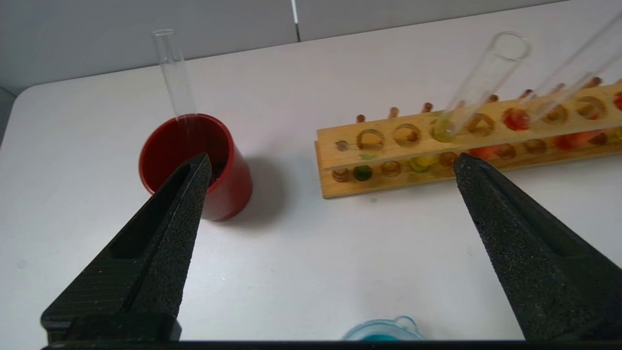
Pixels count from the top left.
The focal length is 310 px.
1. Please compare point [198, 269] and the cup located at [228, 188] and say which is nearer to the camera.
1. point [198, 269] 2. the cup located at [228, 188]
2. the cup located at [228, 188]
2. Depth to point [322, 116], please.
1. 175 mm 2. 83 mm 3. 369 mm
3. 369 mm
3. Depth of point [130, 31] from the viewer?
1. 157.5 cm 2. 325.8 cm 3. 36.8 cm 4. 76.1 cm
3. 36.8 cm
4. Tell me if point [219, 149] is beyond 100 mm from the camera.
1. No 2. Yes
2. Yes
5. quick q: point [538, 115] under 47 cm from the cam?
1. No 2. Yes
2. Yes
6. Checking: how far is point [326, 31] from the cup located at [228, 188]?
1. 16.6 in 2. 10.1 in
2. 10.1 in
